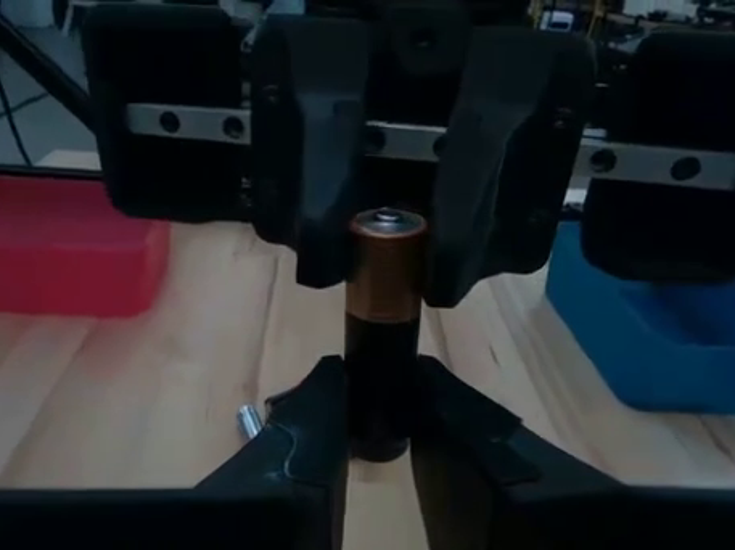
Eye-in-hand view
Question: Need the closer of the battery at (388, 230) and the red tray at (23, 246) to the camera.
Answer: That's the battery.

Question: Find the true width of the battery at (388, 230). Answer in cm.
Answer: Probably around 1.2 centimeters.

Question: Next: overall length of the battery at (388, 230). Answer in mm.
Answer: Maybe 47 millimeters.

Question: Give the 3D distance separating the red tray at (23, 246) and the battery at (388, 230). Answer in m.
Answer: I'd say 0.371 meters.

